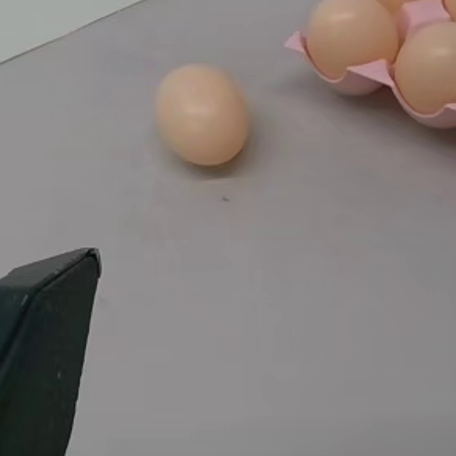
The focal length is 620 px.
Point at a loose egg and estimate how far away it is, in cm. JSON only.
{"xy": [202, 113], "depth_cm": 24.9}
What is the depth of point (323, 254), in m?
0.230
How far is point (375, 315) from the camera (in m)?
0.211
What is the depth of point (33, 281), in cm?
7.9
